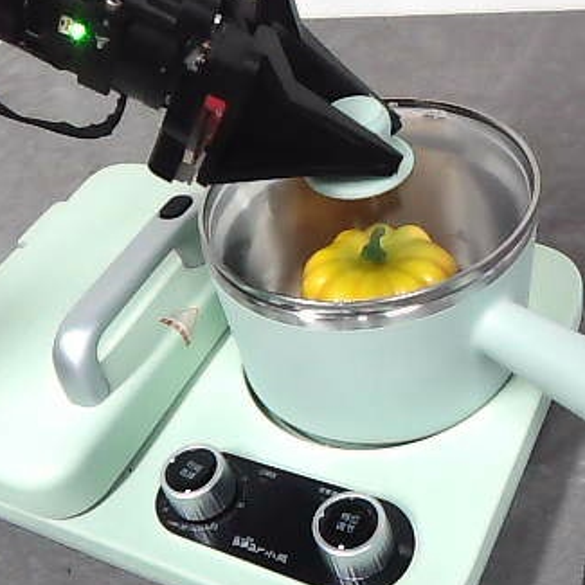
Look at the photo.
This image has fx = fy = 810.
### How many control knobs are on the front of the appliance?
There are two control knobs.

### quick check: the lid at (459, 171) left or right of the tool tip
right

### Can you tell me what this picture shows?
A black robotic gripper holds a pale green object over a pot with a pumpkin-like item inside, on a mint-green cooking appliance with a handled cover beside it.

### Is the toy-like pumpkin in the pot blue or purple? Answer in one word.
Yellow.

### My hand camera: how far up or down to the lid at (459, 171) from my aim, in centimeters? Roughly is fine.
2 cm up

